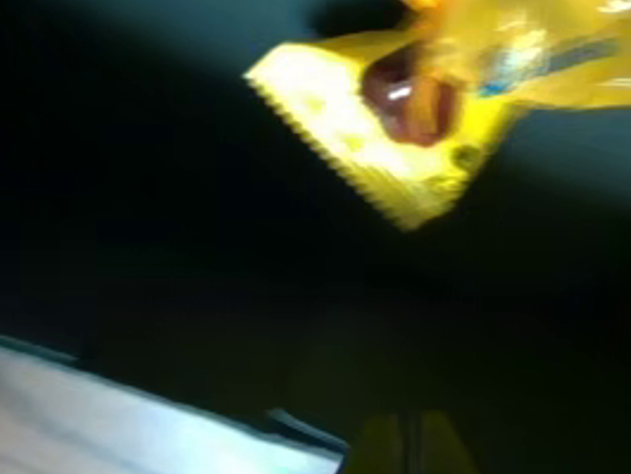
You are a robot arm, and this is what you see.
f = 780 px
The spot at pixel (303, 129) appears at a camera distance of 18.7 centimeters.
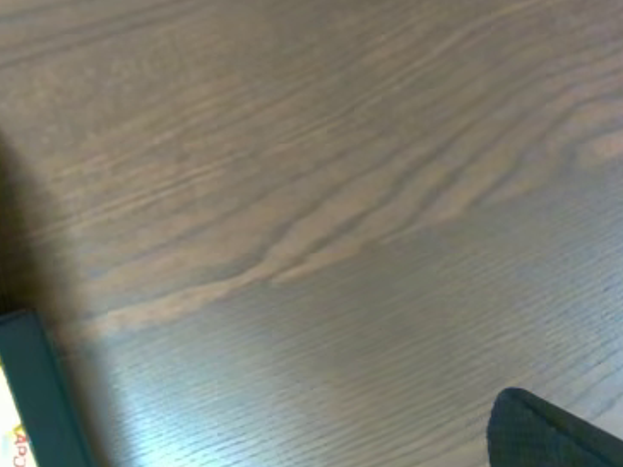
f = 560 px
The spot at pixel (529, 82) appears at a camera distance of 41.5 centimeters.
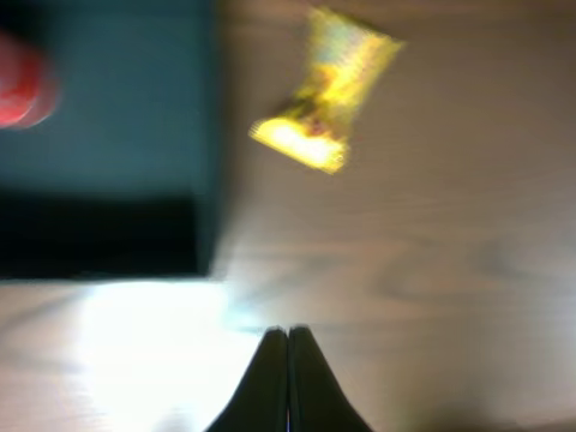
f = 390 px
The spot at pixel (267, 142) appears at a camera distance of 30.3 centimeters.
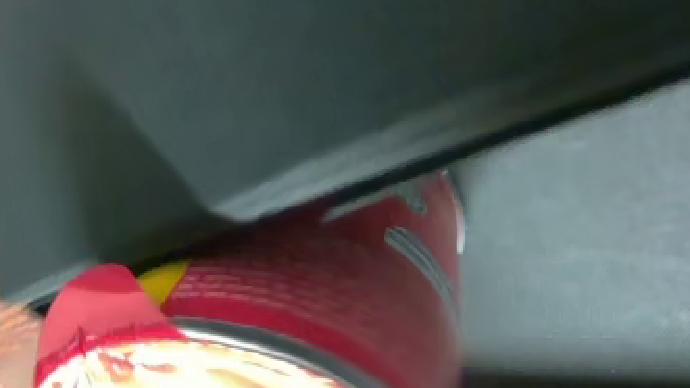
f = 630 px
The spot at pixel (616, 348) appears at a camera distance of 19.0 centimeters.
